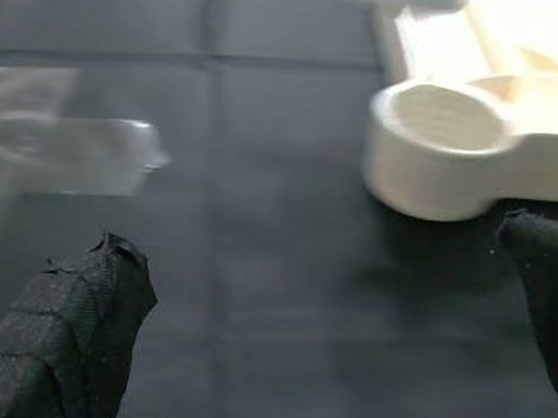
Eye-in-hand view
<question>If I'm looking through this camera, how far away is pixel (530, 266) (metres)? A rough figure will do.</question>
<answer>Estimated at 0.09 m.</answer>
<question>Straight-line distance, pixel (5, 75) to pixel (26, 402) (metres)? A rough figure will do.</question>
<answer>Somewhere around 0.27 m.</answer>
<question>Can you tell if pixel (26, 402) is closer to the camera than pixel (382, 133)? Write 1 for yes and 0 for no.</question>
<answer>1</answer>
